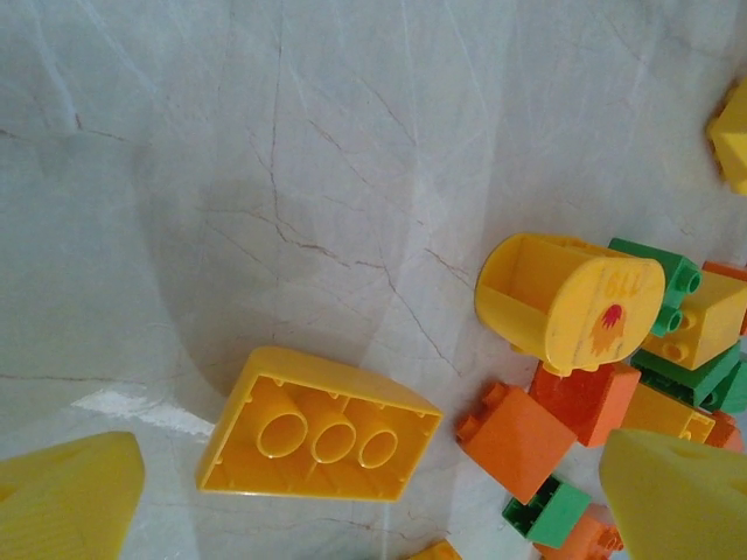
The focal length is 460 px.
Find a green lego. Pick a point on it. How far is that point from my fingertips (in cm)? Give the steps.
Where the fingertips would meet: at (370, 454), depth ≈ 9.3 cm
Green lego: at (545, 522), depth ≈ 21.2 cm
Forward = object depth − fingertip depth = 21.2 − 9.3 = 11.9 cm
Right of the fingertips ≈ 8.3 cm
Down from the fingertips ≈ 7.7 cm
Total distance = √(forward² + right² + down²) = √(11.9² + 8.3² + 7.7²) = 16.4 cm
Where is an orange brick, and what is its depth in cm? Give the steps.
Location: (511, 438)
Edge pixels: (486, 470), (541, 405)
Size in pixels = √((541 − 486)² + (470 − 405)²) = 85 px
True size ≈ 3.1 cm
Distance from the camera = focal length × true size ÷ size in pixels = 460 × 3.1 ÷ 85 = 16.8 cm
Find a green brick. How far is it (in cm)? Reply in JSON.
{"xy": [691, 385], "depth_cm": 21.2}
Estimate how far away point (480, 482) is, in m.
0.201
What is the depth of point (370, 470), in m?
0.136
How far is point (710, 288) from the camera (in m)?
0.202
